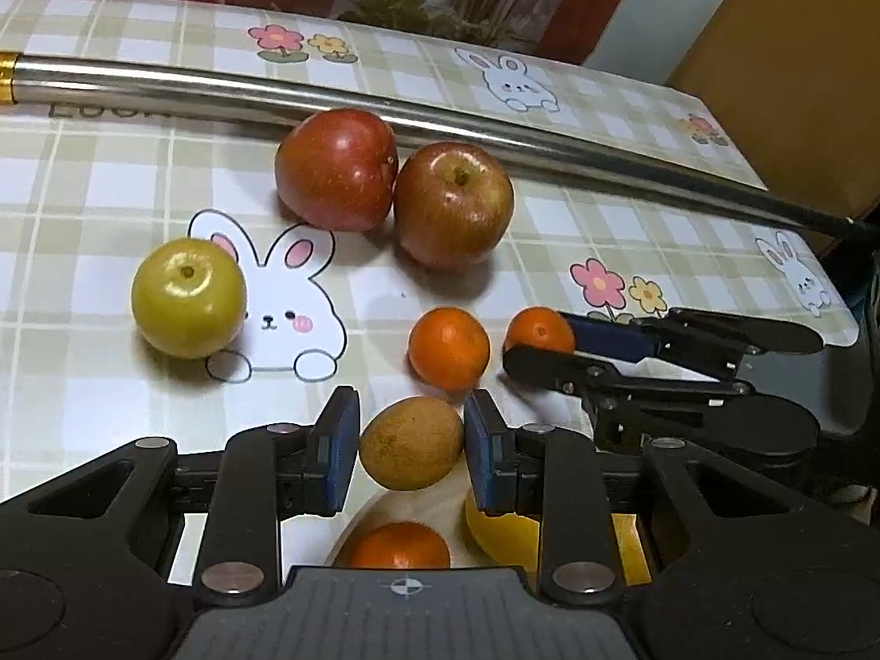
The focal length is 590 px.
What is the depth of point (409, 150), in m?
0.36
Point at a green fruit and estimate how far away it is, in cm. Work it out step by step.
Position in the image: (190, 288)
Endpoints: (188, 237), (188, 359)
Size in pixels = 359 - 237 = 122 px
Real size ≈ 4.5 cm
Distance = focal length * real size / size in pixels = 590 * 4.5 / 122 = 21.8 cm
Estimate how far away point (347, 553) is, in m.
0.18
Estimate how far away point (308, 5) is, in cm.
63.0
